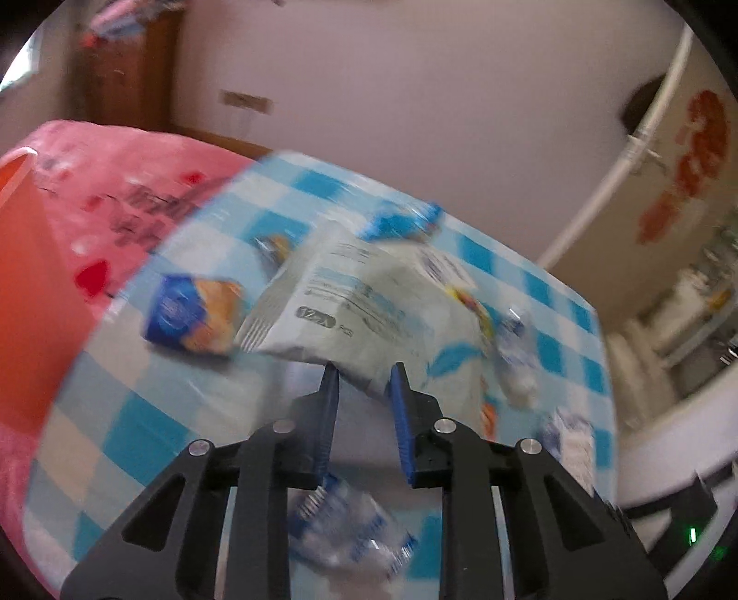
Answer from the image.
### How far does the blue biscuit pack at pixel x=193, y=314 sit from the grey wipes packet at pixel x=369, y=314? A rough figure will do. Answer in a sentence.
The Euclidean distance from the grey wipes packet at pixel x=369, y=314 to the blue biscuit pack at pixel x=193, y=314 measures 13 cm.

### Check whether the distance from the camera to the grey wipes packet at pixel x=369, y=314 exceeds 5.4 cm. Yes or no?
yes

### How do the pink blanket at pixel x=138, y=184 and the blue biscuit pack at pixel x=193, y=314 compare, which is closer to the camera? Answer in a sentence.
Weighing the pink blanket at pixel x=138, y=184 against the blue biscuit pack at pixel x=193, y=314 for camera distance, the nearer is the blue biscuit pack.

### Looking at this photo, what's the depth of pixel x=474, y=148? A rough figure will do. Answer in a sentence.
The estimated depth of pixel x=474, y=148 from the camera is 109 cm.

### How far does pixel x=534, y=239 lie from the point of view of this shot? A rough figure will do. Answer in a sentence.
The picture puts pixel x=534, y=239 at a depth of 129 cm.

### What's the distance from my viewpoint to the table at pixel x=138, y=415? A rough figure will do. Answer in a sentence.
The camera is separated from the table at pixel x=138, y=415 by 14 cm.

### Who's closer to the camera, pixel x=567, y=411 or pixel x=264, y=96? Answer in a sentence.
Comparing how far pixel x=567, y=411 and pixel x=264, y=96 are from the camera, the nearer is pixel x=567, y=411.

